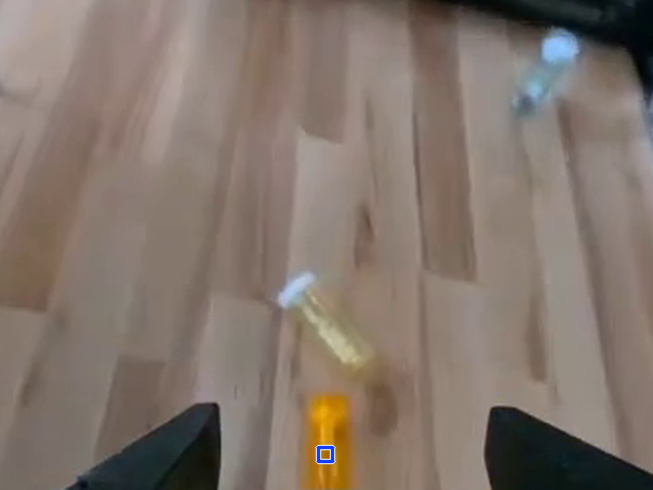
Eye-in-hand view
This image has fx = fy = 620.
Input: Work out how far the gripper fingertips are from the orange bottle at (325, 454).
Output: 22.5 centimetres
